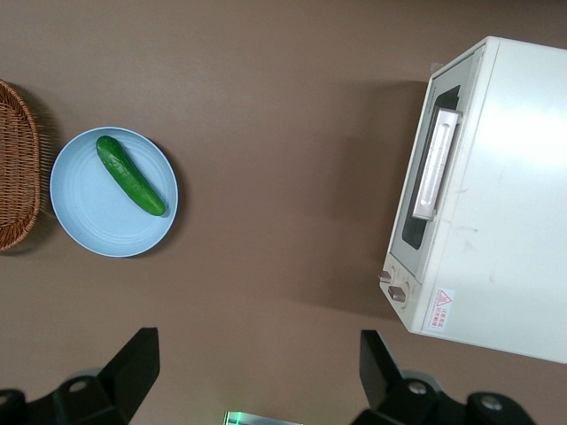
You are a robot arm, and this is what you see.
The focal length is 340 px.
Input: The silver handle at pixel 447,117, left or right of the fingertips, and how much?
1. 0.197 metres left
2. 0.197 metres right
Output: 2
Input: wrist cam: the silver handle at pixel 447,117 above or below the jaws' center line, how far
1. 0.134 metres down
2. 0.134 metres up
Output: 2
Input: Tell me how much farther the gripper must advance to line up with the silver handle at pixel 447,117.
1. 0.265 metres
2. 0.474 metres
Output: 1
